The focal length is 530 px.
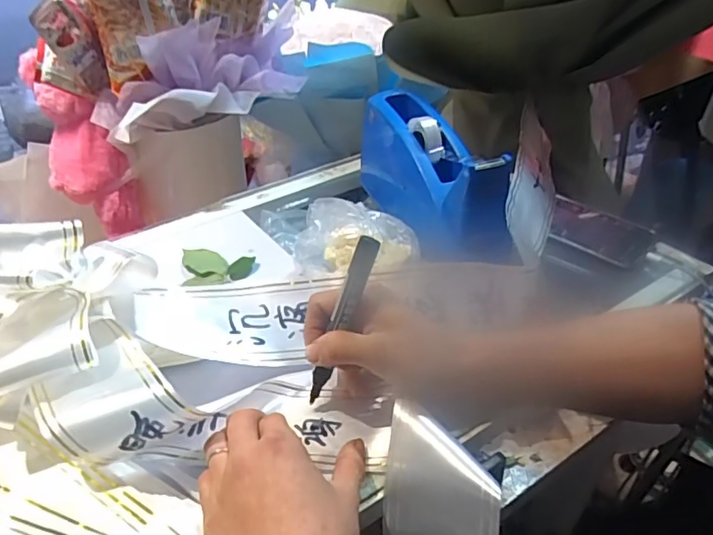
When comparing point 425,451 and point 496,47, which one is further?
point 496,47

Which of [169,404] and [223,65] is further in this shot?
[223,65]

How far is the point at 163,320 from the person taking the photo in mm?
386

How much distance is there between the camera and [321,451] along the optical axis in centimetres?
34.1

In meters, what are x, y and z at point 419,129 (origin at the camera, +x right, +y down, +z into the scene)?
(0.062, -0.134, 0.541)

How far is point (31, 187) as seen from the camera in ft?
3.50

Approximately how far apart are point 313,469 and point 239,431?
52 mm

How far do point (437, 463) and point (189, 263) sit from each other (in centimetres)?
31.0

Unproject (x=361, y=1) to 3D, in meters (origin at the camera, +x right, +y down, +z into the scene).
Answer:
(0.007, -0.386, 0.819)

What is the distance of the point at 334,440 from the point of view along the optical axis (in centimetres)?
34.9

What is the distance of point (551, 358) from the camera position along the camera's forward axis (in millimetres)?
353

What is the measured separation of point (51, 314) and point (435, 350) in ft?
0.83

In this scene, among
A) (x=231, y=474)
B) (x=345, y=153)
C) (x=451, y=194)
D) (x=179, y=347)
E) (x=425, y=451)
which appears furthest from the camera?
(x=345, y=153)

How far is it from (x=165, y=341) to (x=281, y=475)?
159 mm

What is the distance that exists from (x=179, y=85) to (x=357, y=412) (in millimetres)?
645

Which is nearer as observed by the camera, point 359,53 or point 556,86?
point 556,86

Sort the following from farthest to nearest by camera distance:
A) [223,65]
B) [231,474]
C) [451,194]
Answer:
[223,65] → [451,194] → [231,474]

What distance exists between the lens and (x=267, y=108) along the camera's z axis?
104.4 centimetres

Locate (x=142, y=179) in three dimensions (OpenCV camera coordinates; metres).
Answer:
(-0.380, -0.152, 0.950)

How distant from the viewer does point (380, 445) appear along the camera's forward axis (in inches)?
13.58

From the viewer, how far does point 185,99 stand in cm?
81.7

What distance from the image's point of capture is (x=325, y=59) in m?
0.93

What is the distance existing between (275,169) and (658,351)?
5.042 ft
